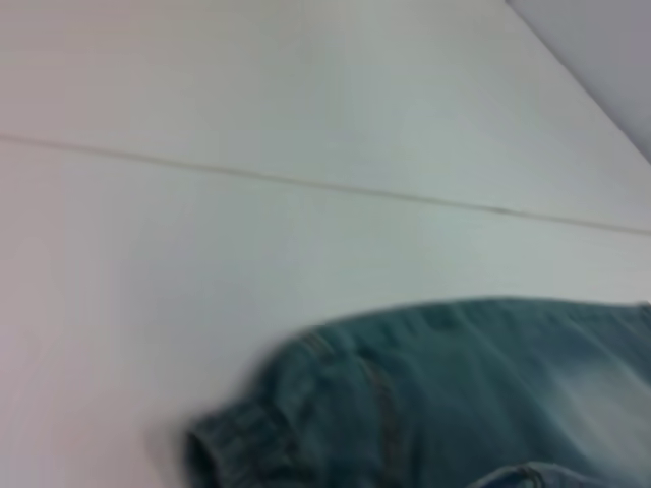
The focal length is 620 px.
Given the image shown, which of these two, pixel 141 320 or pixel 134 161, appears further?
pixel 134 161

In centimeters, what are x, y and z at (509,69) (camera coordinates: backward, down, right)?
(-88.1, -25.0, 26.8)

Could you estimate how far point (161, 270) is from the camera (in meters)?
0.33

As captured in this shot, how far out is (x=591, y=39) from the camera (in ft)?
3.41

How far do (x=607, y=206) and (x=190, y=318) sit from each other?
564mm

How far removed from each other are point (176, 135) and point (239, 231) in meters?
0.08

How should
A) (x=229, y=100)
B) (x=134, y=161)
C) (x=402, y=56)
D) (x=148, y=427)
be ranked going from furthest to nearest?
(x=402, y=56) → (x=229, y=100) → (x=134, y=161) → (x=148, y=427)

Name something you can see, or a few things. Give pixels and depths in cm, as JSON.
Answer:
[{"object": "shorts", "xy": [427, 397], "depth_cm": 33.7}]

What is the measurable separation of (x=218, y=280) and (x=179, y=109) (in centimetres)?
14.7

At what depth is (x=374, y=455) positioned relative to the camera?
0.956 feet

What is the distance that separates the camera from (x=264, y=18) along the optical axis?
23.19 inches

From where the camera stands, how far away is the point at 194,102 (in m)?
0.44

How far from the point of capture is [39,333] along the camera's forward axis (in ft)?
0.88

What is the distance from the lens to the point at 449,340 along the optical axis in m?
0.38

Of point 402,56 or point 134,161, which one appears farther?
point 402,56

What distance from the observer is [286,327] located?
34.1cm

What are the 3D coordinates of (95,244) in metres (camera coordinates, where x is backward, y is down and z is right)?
(-0.315, -0.001, -0.113)

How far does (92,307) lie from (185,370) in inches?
2.06
